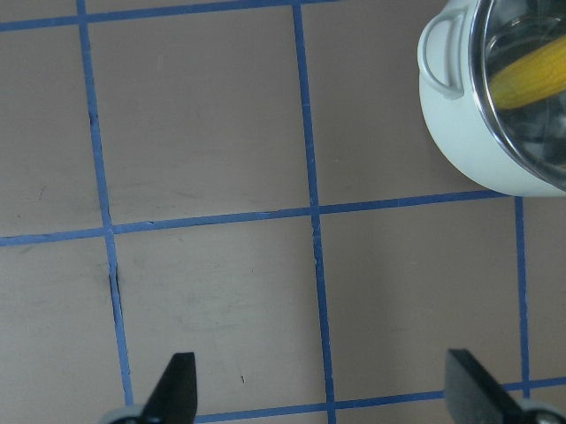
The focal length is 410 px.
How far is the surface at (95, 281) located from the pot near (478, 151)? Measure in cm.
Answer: 43 cm
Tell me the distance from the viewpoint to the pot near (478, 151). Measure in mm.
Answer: 373 mm
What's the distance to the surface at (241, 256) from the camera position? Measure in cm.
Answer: 47 cm
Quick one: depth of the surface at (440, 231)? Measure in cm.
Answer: 48 cm
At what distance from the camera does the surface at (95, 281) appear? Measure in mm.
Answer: 473 mm
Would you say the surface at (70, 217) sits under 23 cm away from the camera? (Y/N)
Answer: N
